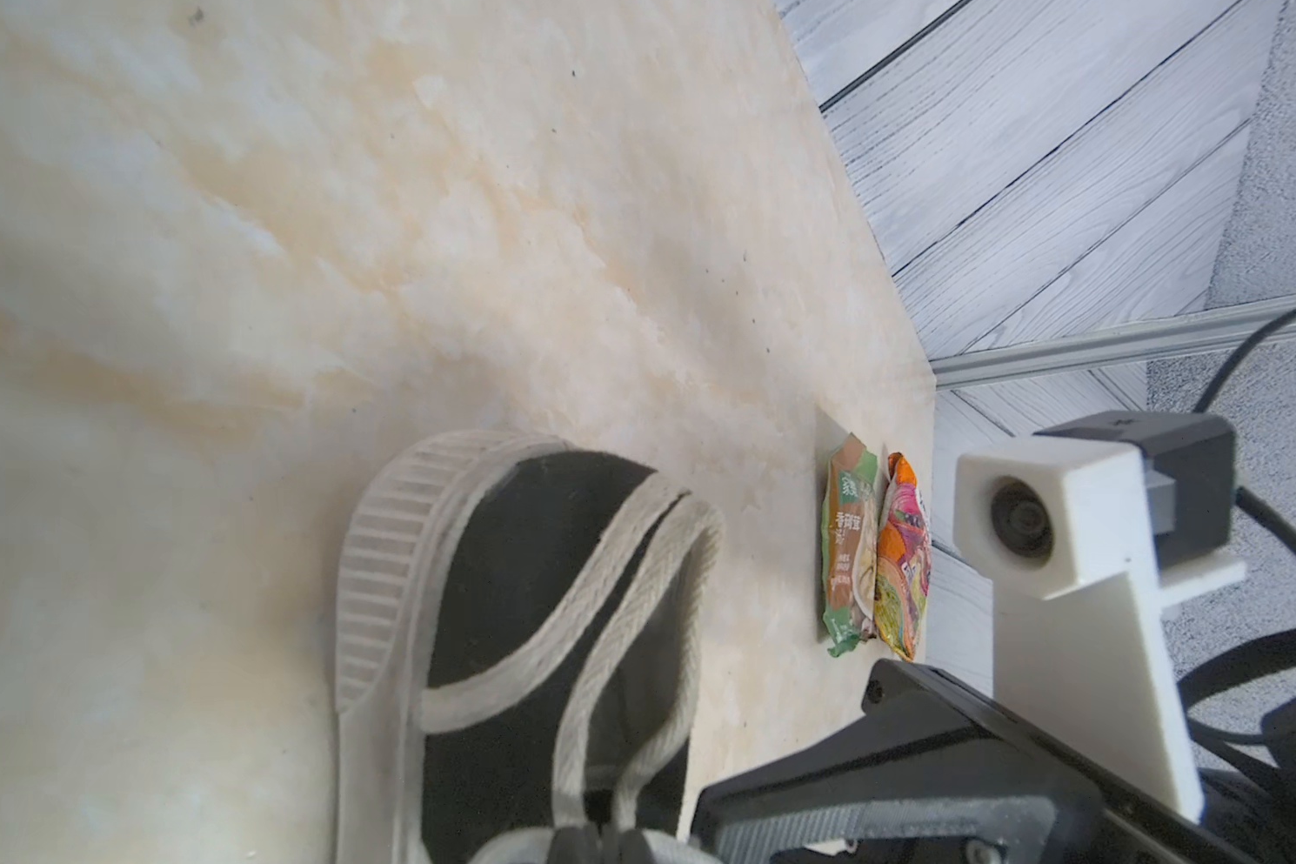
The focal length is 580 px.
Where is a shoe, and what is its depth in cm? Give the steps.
Position in the image: (512, 631)
Edge pixels: (337, 717), (692, 717)
Apparent span = 692 - 337 = 355 px
Physical span: about 8.0 cm
Distance = focal length * physical span / apparent span = 580 * 8.0 / 355 = 13.1 cm
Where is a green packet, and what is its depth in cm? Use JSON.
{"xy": [849, 486], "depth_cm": 42.8}
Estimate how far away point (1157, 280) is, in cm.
58.1
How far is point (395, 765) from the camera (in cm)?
11.9
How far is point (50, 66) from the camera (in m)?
0.108
